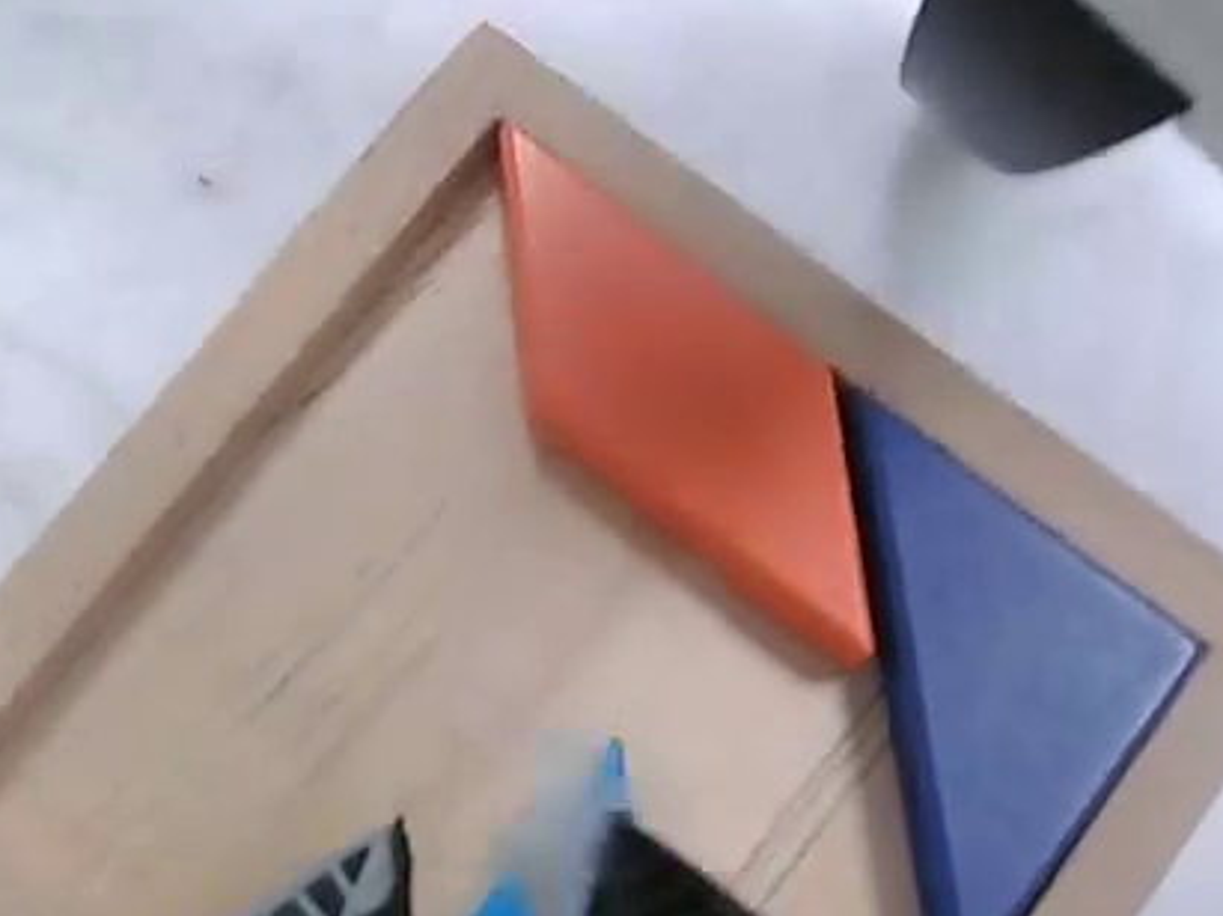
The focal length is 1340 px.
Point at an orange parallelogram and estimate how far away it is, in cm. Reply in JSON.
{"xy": [682, 397], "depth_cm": 15.6}
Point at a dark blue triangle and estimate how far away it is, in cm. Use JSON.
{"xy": [1010, 664], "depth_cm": 15.0}
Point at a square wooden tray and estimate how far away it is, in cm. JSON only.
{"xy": [132, 501], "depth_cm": 15.9}
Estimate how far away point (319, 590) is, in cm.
16.0
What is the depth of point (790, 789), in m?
0.15
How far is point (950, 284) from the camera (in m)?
0.17
